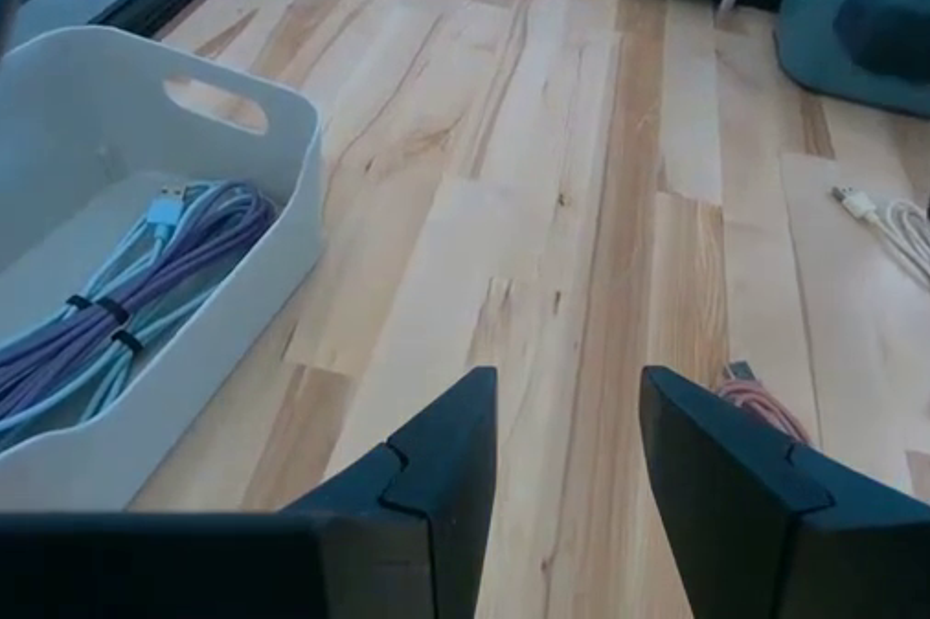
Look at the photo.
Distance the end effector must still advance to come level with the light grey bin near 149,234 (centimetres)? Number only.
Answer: 19.1
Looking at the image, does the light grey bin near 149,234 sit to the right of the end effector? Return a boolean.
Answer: false
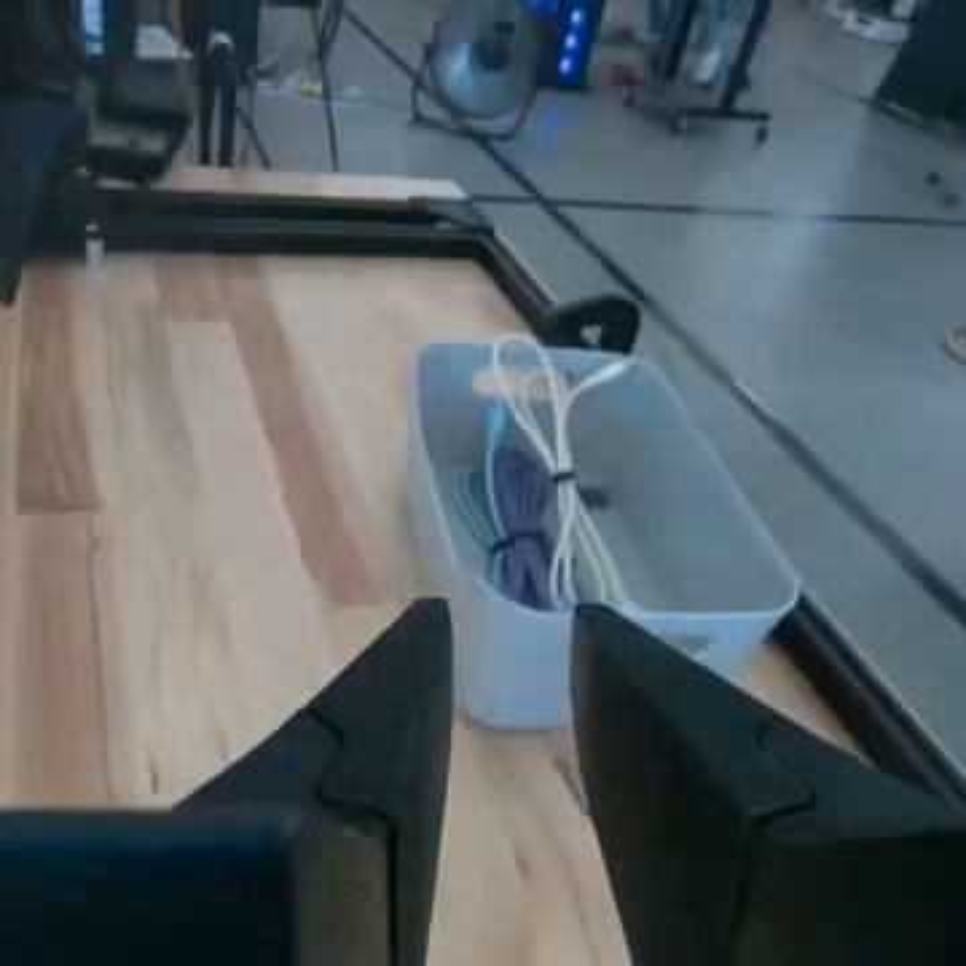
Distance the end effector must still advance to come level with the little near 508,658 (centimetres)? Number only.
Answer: 20.0
